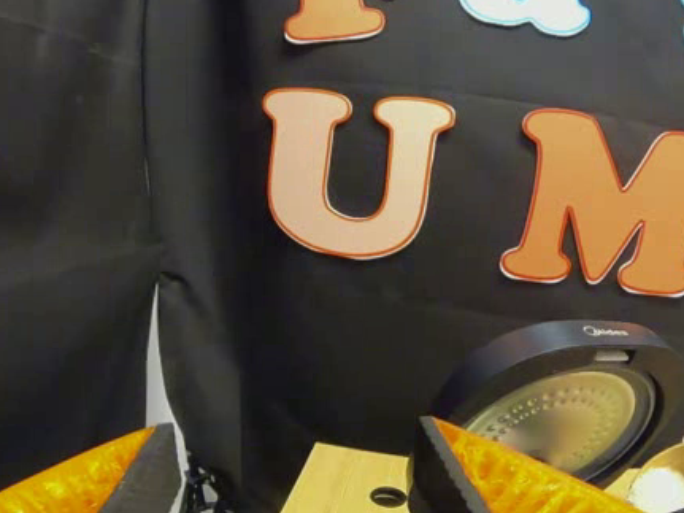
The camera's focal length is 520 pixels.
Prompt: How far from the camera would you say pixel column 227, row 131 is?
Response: 91 cm.

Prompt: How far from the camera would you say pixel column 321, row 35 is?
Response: 81 cm.

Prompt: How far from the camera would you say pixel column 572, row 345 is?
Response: 33 cm.

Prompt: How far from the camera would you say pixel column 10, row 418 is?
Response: 55 cm.

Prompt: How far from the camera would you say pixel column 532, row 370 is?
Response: 33 cm.

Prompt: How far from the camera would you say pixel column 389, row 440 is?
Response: 92 cm.

